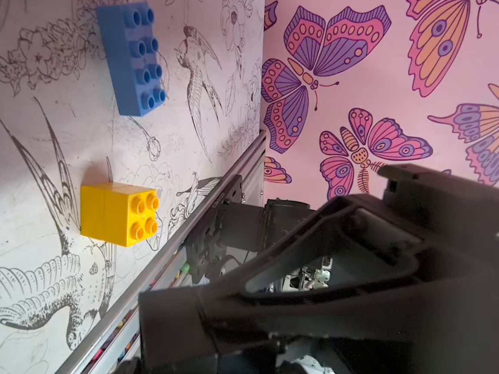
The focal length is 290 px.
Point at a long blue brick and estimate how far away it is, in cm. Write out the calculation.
Position in the image: (131, 58)
Opposite edges: (107, 63), (157, 55)
Apparent size = √((157 - 107)² + (63 - 55)²) = 51 px
Real size ≈ 3.4 cm
Distance = focal length × real size / apparent size = 290 × 3.4 / 51 = 19.3 cm
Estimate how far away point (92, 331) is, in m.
0.227
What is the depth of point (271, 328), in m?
0.088
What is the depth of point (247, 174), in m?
0.532
